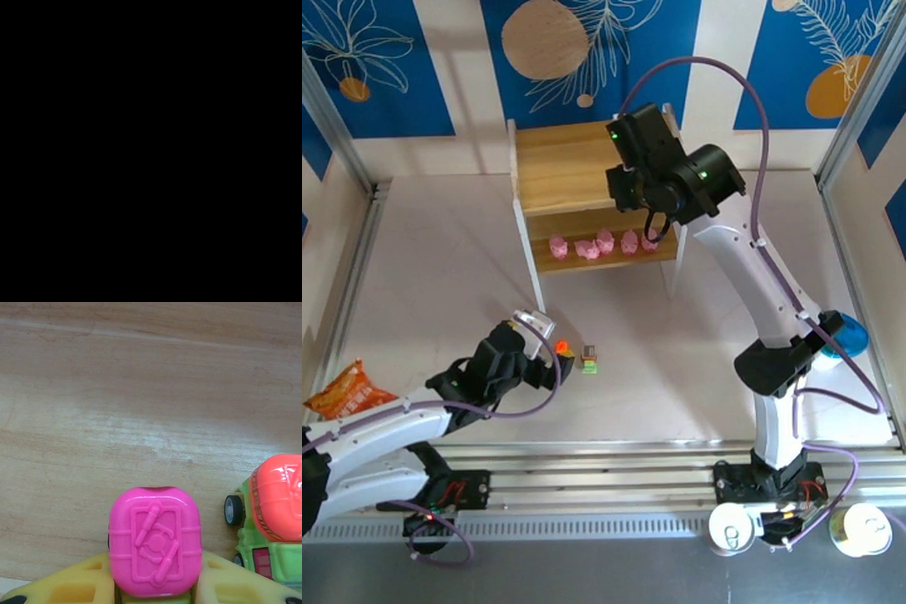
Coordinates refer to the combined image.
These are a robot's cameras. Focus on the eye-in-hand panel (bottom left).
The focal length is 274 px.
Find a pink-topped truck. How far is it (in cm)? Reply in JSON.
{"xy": [154, 542], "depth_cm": 6.7}
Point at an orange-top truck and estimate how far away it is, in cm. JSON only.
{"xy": [291, 511], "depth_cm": 8.6}
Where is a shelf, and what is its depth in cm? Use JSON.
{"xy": [70, 406], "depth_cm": 13.9}
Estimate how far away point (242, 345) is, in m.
0.157
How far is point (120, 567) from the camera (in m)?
0.067
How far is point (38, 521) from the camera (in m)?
0.117
